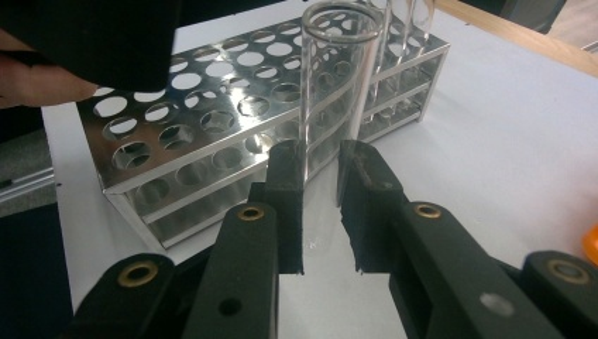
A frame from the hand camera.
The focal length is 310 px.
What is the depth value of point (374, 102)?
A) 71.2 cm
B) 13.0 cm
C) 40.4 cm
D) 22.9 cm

D

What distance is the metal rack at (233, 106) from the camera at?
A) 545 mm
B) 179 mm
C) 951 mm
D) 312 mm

B

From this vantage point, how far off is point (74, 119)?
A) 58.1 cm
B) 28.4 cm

B

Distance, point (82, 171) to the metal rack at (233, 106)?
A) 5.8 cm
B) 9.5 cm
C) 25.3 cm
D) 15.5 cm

D

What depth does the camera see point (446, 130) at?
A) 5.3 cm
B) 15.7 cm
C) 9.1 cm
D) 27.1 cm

D

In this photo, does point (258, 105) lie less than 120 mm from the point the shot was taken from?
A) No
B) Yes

A

